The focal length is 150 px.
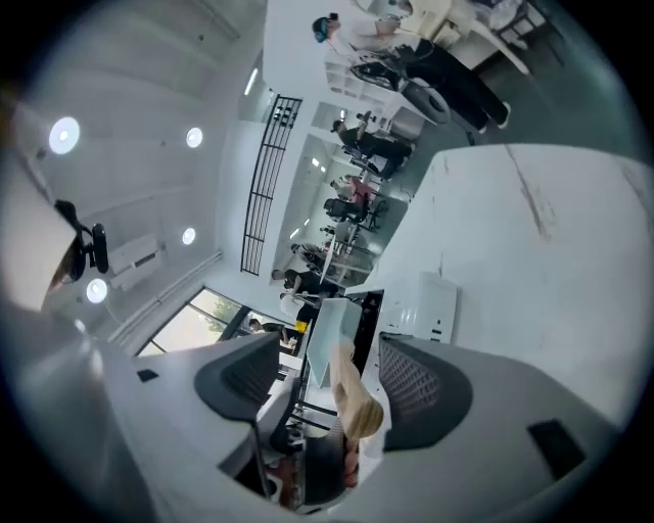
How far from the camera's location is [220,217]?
4784 mm

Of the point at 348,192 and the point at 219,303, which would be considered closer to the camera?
the point at 348,192

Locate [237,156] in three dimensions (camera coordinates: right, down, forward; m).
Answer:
(-2.854, -3.185, 3.952)

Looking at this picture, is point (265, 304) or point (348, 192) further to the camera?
point (265, 304)

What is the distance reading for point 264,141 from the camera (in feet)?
12.341

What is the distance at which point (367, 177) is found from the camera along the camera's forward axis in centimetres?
408.1

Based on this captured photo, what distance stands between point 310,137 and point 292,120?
0.749 metres

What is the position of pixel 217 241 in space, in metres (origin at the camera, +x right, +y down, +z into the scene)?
(-4.264, -0.605, 5.179)

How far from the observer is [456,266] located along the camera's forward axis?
0.206m

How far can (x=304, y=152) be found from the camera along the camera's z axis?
12.741 ft

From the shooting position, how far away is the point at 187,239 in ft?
12.586

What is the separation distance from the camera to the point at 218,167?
13.212 feet

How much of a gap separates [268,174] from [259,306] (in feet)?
14.133

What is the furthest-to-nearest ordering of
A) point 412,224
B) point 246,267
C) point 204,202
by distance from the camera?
1. point 246,267
2. point 204,202
3. point 412,224

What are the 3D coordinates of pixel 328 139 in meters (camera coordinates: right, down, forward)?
(0.020, -3.199, 3.579)

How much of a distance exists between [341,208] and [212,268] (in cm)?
534.8

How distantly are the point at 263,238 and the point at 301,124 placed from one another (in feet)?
12.261

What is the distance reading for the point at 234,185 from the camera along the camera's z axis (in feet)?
14.208

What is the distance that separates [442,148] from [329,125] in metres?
3.522

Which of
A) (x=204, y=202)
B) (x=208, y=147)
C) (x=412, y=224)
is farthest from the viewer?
(x=204, y=202)

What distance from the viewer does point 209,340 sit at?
3522 mm

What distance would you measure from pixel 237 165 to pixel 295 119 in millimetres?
2304
